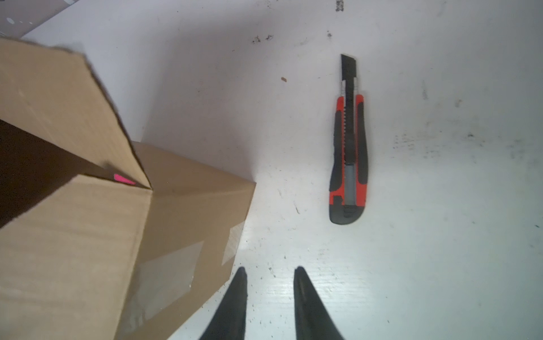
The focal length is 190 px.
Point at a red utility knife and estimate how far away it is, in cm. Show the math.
Location: (349, 170)
Opposite edges: (345, 224), (356, 77)
Size in the image = sqrt((356 - 345)^2 + (224 - 77)^2) = 147 px
True size ≈ 16.2 cm
Depth = focal length * true size / size in the image = 190 * 16.2 / 147 = 20.9 cm
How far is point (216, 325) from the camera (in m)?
0.061
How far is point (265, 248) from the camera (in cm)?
25.4
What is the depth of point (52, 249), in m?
0.098
